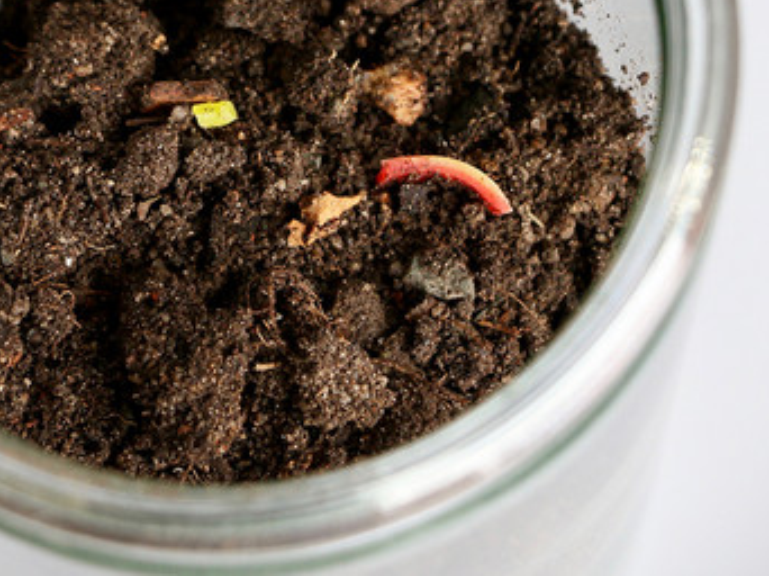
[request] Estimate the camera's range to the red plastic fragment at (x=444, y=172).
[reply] Roughly 26.5 cm
